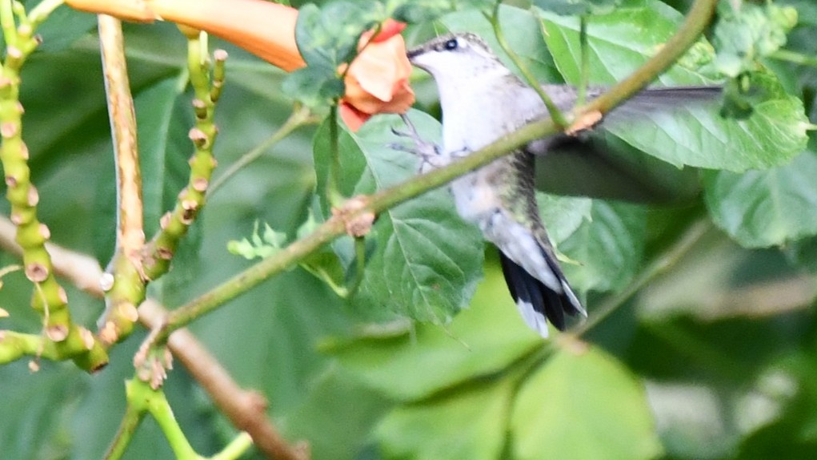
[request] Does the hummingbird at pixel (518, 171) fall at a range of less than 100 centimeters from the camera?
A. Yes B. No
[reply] A
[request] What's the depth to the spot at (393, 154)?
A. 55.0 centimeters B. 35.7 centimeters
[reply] B
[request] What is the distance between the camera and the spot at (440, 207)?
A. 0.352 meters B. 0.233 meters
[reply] A
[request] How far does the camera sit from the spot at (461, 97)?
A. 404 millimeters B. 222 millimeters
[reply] A
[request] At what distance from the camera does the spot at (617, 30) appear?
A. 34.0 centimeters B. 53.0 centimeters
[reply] A
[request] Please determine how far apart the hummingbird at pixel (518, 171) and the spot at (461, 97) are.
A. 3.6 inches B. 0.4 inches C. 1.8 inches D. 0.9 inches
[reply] D
